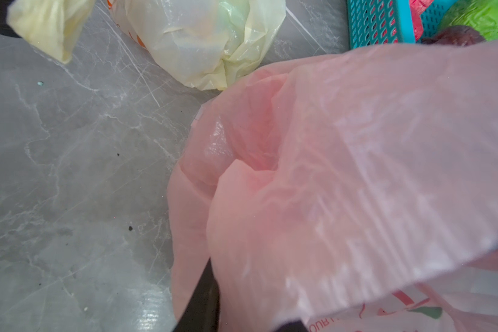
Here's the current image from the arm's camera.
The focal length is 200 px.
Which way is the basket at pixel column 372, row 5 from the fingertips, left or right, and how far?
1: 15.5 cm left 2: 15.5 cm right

2

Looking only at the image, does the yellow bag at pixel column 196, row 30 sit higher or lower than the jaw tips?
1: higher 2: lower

1

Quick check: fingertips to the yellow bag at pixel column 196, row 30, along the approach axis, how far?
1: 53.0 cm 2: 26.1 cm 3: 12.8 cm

3

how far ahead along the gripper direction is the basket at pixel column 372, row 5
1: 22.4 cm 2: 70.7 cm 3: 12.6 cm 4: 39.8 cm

1

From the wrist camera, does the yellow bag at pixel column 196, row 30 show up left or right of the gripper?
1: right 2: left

2

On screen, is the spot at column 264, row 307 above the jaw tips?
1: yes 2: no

2

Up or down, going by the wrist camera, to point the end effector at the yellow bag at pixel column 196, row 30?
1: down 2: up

2

